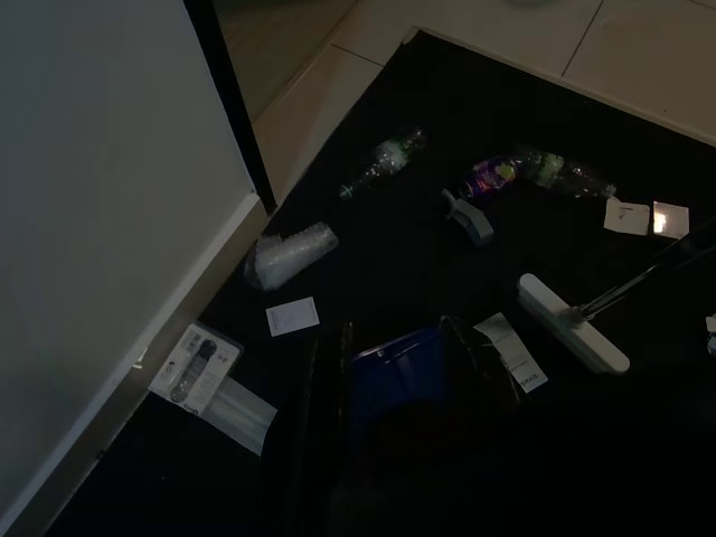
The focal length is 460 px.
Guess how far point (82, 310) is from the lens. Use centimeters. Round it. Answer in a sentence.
The camera is 53cm from point (82, 310).
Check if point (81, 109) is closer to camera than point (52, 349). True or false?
True
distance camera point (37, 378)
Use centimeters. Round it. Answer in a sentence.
Point (37, 378) sits about 52cm away.
